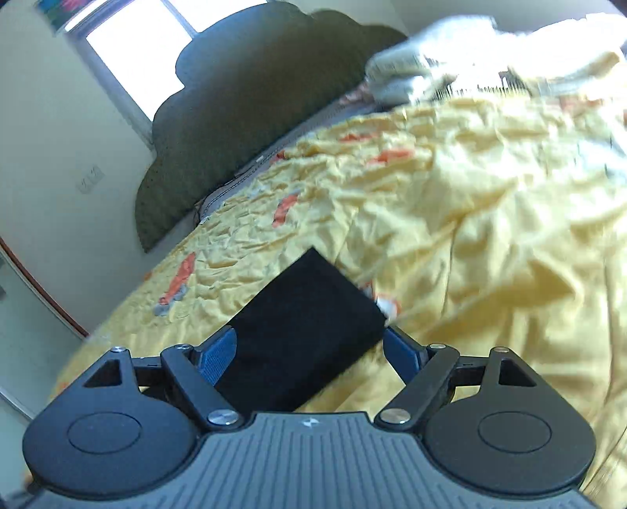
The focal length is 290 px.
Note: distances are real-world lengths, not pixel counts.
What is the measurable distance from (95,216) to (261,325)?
156.0 cm

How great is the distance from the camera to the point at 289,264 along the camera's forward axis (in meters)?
0.322

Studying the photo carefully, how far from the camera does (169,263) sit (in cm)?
74.3

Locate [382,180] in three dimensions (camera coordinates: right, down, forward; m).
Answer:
(0.083, -0.091, 0.317)

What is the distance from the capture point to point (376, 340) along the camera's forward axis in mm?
184

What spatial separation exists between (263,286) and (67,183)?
1598 millimetres

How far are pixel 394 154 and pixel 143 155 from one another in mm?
1428

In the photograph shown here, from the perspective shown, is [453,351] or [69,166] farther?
[69,166]

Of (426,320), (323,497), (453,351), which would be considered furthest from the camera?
(426,320)

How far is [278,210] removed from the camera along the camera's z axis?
491 millimetres

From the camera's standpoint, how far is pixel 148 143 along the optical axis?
129.1 cm

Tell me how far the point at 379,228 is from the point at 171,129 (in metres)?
1.430

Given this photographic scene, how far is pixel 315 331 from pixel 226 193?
40.56 inches

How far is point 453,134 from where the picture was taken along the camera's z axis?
347 millimetres

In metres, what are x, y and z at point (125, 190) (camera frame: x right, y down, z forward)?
(-0.981, -0.376, 1.315)

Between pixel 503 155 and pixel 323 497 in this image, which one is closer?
pixel 323 497

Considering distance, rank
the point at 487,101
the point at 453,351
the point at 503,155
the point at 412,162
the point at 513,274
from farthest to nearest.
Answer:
the point at 487,101 > the point at 412,162 > the point at 503,155 > the point at 513,274 > the point at 453,351

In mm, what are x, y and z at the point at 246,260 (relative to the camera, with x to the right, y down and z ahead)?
(-87, -2, 403)

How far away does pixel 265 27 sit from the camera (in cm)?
122.5

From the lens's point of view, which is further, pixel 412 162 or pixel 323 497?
pixel 412 162

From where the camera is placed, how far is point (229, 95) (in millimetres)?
1309

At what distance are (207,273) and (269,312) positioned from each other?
244 millimetres

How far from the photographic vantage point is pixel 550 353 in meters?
0.101
